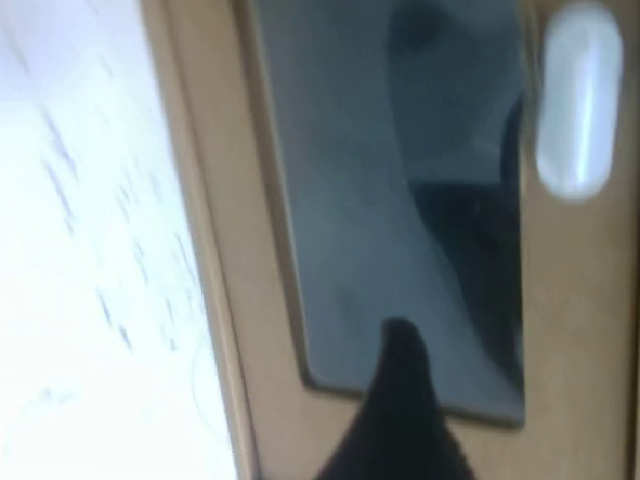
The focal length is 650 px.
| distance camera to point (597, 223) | 0.153 m |
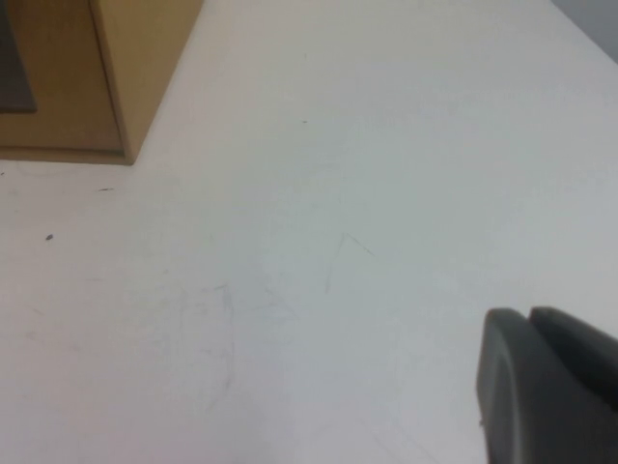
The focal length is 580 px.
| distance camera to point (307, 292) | 0.274 m |
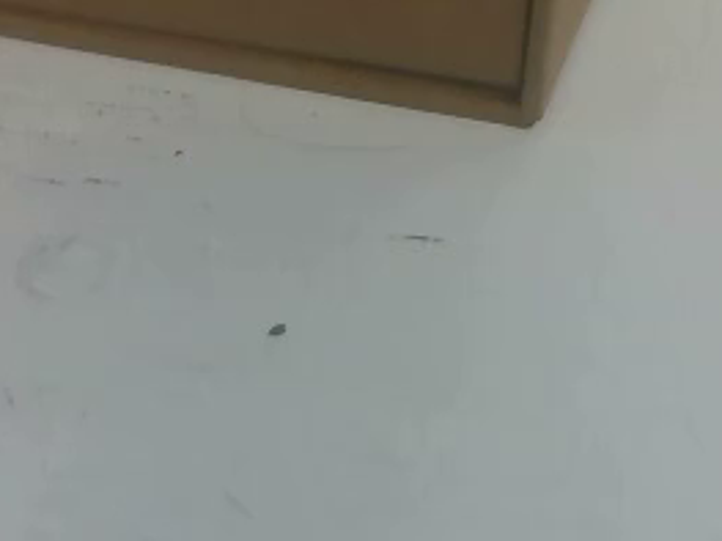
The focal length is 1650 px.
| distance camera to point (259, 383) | 0.320 m |
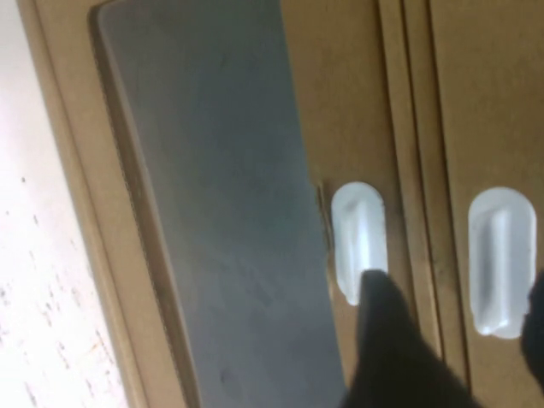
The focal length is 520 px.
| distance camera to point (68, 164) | 0.195 m |
